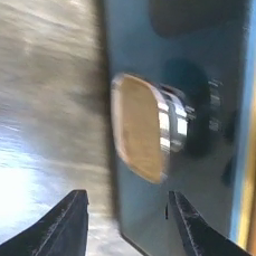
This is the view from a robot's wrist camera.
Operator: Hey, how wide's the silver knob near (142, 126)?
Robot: 2.8 cm
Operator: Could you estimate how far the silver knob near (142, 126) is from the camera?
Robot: 14.6 cm
